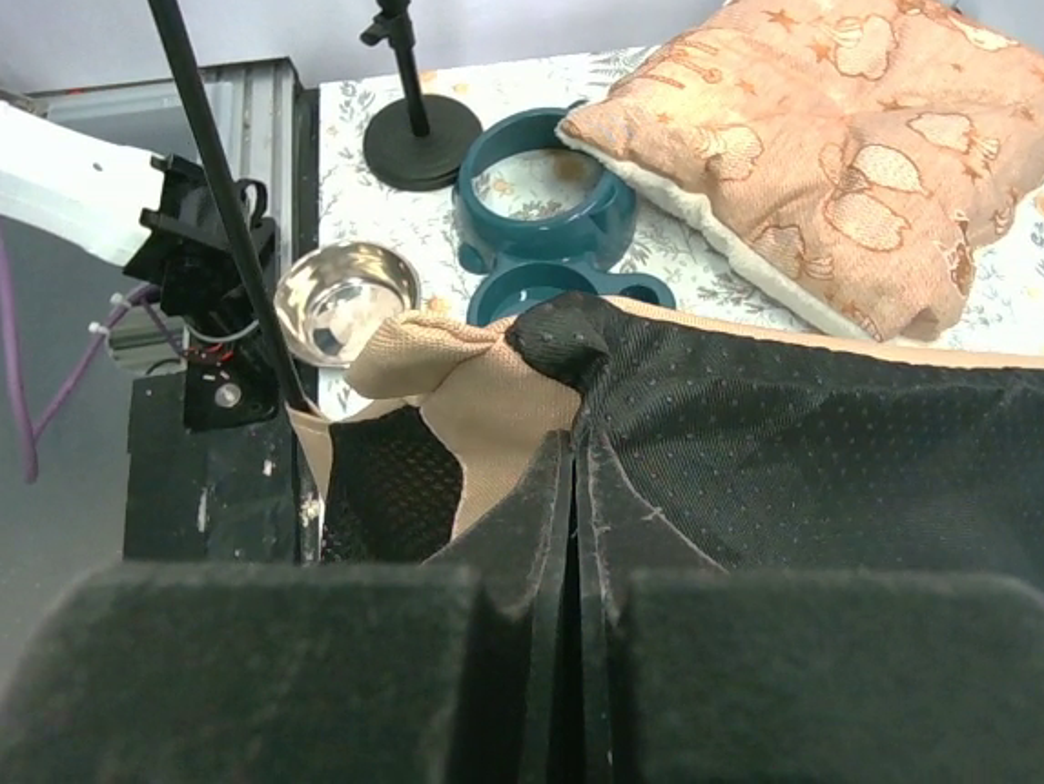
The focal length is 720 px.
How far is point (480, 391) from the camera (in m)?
0.166
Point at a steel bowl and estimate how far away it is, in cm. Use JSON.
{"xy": [341, 290], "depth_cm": 59.8}
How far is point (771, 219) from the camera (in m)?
0.560
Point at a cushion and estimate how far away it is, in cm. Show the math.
Pixel: (840, 128)
Edge pixels: (705, 23), (997, 238)
Apparent size = sqrt((997 - 705)**2 + (238 - 23)**2) = 363 px
Physical size ~ 30.0 cm
Depth = focal length * physical size / apparent size = 720 * 30.0 / 363 = 59.5 cm
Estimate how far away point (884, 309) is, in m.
0.523
